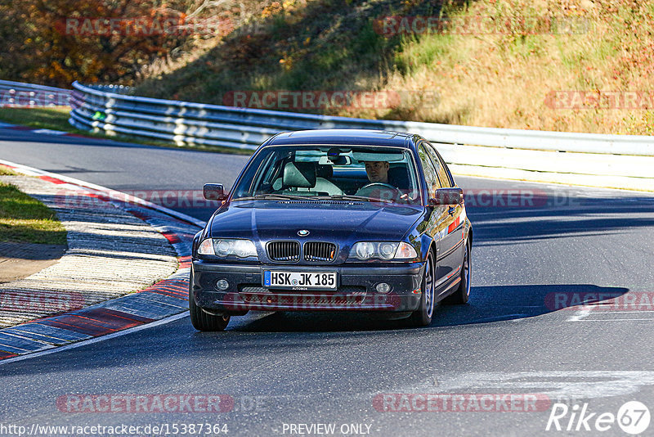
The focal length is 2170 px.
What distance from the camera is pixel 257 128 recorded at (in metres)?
54.1

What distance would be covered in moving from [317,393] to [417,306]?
12.0 feet

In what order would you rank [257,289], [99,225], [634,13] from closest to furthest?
[257,289]
[99,225]
[634,13]

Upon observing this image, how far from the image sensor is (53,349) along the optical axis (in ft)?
54.4

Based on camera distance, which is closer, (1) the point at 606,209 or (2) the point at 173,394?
(2) the point at 173,394

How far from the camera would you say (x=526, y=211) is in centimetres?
3447

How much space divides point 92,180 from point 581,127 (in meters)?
15.1

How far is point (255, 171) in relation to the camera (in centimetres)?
1917

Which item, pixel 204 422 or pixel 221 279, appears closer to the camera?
pixel 204 422

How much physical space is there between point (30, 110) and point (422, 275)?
5999 cm

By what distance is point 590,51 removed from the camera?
59.1m

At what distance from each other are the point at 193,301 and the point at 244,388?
11.8 ft

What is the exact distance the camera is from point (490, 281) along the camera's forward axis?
22.6 metres

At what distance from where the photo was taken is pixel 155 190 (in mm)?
37812

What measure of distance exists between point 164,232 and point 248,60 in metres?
47.2

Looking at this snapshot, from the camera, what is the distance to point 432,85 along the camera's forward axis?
61375 mm

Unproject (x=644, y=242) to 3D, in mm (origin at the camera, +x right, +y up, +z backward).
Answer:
(4055, -308, -27656)

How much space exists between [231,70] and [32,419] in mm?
62416

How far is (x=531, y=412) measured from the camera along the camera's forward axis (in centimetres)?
1207

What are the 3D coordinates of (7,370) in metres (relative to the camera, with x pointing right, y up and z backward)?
(-2.22, -1.06, -15.09)

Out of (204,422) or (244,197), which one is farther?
(244,197)

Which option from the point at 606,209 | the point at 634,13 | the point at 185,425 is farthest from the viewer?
the point at 634,13

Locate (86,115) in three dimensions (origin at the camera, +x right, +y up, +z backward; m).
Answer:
(-7.01, 2.99, -63.06)
